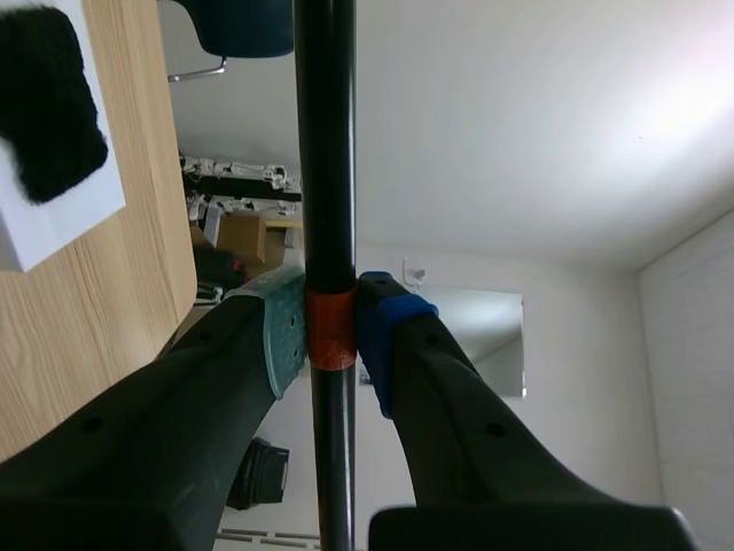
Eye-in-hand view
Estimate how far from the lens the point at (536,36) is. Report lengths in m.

Roughly 1.342 metres.

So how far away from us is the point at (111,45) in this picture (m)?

Roughly 0.434 metres.

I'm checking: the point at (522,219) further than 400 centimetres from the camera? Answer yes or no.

No.

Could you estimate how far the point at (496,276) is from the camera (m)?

Roughly 2.927 metres.

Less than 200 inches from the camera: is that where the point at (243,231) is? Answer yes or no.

Yes.

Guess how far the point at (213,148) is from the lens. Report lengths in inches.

Roughly 80.1 inches.

